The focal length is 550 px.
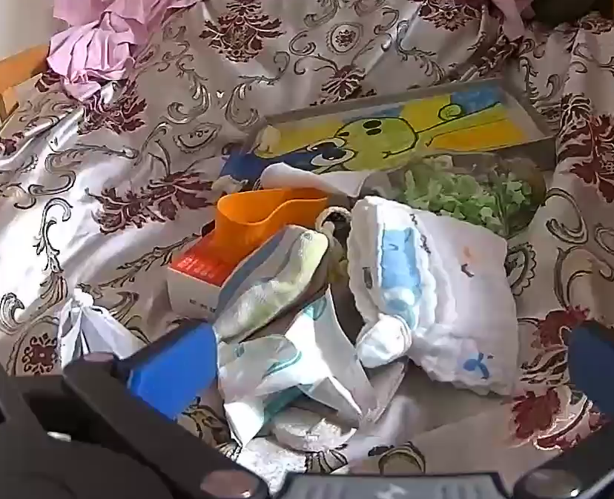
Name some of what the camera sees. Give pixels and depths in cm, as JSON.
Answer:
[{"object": "white printed cloth", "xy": [453, 293], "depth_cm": 31.4}, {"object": "picture book", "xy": [423, 121], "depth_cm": 71.1}]

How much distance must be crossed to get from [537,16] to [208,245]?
76.5 cm

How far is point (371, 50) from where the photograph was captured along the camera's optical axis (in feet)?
2.65

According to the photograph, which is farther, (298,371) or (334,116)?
(334,116)

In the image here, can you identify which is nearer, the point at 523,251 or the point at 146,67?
the point at 523,251

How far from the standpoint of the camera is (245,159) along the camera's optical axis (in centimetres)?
67.4

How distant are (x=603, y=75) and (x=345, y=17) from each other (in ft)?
1.53

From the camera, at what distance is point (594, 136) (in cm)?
50.2

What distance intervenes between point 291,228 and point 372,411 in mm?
164

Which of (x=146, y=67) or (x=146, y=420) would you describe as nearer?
(x=146, y=420)

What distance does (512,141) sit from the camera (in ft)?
1.99

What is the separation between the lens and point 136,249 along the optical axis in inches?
21.11

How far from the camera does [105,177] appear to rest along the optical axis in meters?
0.67

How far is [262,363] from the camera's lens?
279mm

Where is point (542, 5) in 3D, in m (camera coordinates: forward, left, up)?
(0.850, -0.414, 0.436)

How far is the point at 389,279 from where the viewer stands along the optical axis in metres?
0.31

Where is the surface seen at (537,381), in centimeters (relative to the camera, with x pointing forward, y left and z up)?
(30.6, -13.7, -8.3)

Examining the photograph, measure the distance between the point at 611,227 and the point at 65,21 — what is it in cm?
135.4
